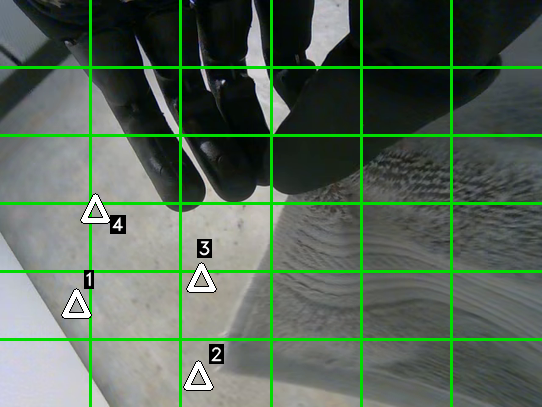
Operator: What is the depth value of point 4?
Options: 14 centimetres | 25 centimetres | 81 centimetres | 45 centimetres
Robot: 81 centimetres
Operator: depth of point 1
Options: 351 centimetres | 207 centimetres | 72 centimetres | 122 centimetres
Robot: 72 centimetres
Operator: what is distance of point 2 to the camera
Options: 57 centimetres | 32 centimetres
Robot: 57 centimetres
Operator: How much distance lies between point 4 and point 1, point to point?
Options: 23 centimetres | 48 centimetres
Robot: 23 centimetres
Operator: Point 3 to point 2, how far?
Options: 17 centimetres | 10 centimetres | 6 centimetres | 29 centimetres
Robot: 17 centimetres
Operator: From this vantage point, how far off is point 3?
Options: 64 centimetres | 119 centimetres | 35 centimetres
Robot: 64 centimetres
